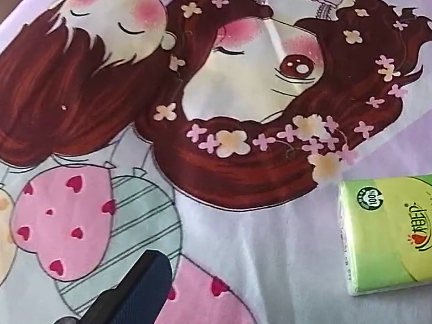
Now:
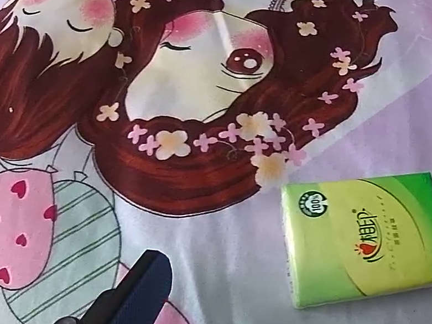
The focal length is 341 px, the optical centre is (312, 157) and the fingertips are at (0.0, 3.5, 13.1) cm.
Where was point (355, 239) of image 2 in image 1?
[408, 230]
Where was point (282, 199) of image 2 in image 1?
[340, 194]
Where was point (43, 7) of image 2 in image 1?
[92, 9]
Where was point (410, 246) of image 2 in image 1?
out of view
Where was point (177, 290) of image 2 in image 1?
[237, 279]
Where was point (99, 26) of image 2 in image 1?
[151, 30]
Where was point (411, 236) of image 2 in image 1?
out of view
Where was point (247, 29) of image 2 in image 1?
[297, 36]
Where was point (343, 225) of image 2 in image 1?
[397, 217]
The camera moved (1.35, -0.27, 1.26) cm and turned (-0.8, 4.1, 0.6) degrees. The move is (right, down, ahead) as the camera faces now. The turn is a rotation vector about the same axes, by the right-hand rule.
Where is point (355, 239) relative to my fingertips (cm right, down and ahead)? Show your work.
Match in image 1: (408, 230)
Lens distortion: too large to triangulate
Depth: about 12.0 cm
Right of the camera = (x - centre x) * depth / focal length = (355 - 312) * 12.0 / 341 = 1.5 cm
Down from the camera = (y - centre y) * depth / focal length = (239 - 157) * 12.0 / 341 = 2.9 cm
Offset = (right, down, depth) - fingertips = (1.5, 2.9, 12.0) - (0.0, 3.5, 13.1) = (1.5, -0.6, -1.1) cm
Would the fingertips close on that exact spot? yes
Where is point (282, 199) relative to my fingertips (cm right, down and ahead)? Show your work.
Match in image 1: (340, 194)
Lens distortion: small
Without the rotation = (340, 194) rotated by (0.8, -4.1, -0.6) degrees = (316, 189)
Shift in x = 316 - 282 = 34 px
Pixels from centre = 316 - 312 = 4 px
Depth = (focal length * move right - pixels from centre * move ahead) / shift = (341 * 1.35 - 4 * 1.26) / 34 = (460.35 - 5.04) / 34 = 455.31 / 34 = 13.4 cm
Right of the camera = (x - centre x) * depth / focal length = (282 - 312) * 13.4 / 341 = -1.2 cm
Down from the camera = (y - centre y) * depth / focal length = (199 - 157) * 13.4 / 341 = 1.7 cm
Offset = (right, down, depth) - fingertips = (-1.2, 1.7, 13.4) - (0.0, 3.5, 13.1) = (-1.2, -1.8, 0.3) cm
Would the fingertips close on that exact spot? maybe
